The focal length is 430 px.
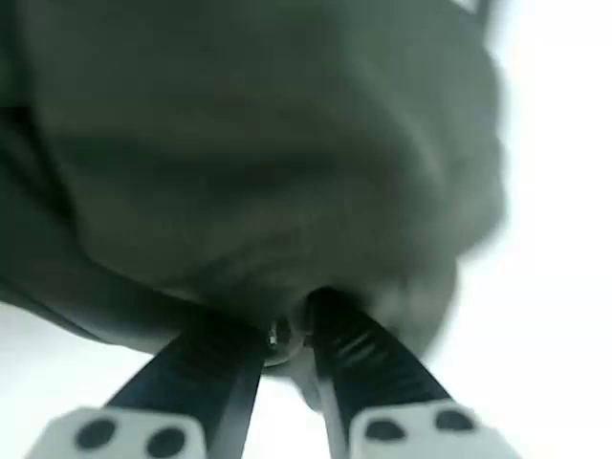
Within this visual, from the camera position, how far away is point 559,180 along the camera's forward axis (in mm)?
159

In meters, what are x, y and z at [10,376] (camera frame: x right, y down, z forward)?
(-0.101, 0.048, 0.142)

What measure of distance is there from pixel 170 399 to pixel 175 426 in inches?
0.47

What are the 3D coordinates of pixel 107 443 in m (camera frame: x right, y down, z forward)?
(-0.033, 0.034, 0.070)

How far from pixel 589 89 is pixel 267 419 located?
166mm

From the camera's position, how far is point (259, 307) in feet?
0.39

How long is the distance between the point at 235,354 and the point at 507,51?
13.1cm

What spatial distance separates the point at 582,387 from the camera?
178mm

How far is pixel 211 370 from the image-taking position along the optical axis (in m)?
0.09

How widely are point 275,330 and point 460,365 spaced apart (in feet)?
0.28

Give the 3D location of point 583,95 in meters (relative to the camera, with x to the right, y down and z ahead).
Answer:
(0.095, -0.048, 0.153)

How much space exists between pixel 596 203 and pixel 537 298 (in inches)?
1.64

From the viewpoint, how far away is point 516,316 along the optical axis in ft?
0.55

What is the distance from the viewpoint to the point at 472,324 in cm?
16.4

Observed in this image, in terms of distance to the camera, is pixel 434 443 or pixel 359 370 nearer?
pixel 434 443

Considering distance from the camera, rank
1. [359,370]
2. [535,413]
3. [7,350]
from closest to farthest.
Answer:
1. [359,370]
2. [7,350]
3. [535,413]

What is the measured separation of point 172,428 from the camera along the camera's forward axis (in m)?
0.07

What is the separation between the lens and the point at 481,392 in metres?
0.17

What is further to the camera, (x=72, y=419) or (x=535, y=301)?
(x=535, y=301)

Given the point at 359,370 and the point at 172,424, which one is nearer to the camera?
the point at 172,424

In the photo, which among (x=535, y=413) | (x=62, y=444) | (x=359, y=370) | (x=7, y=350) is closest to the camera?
(x=62, y=444)

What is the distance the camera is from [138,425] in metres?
0.07
